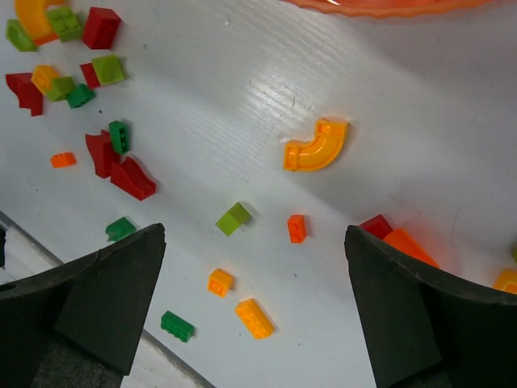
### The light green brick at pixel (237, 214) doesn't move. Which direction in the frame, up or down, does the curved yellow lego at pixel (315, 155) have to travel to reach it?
down

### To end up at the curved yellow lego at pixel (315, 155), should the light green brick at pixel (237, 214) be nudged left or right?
right

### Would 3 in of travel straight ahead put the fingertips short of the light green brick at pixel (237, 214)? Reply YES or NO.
NO.

